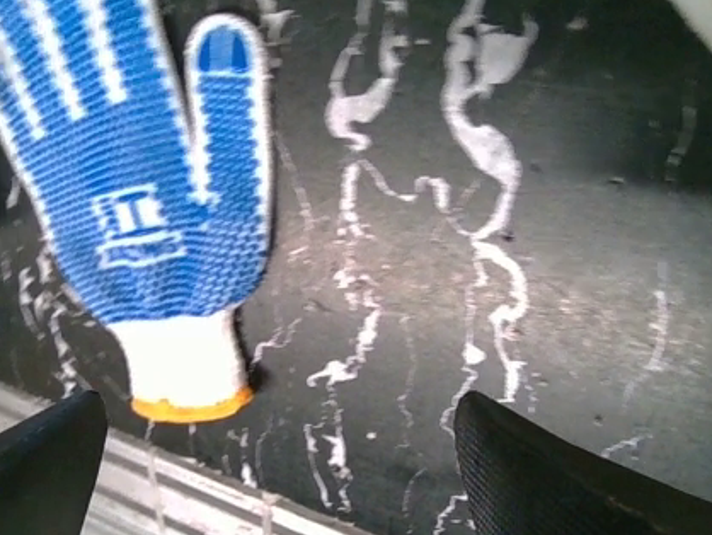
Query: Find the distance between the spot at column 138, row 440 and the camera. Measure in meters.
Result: 0.337 m
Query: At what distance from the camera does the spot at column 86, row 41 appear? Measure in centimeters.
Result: 25.3 cm
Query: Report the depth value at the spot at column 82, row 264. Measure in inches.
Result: 11.5 in
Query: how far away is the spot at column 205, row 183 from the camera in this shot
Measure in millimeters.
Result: 252 mm
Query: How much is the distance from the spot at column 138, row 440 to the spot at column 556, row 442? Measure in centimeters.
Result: 27.6 cm
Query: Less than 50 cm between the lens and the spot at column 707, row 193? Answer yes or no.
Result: Yes
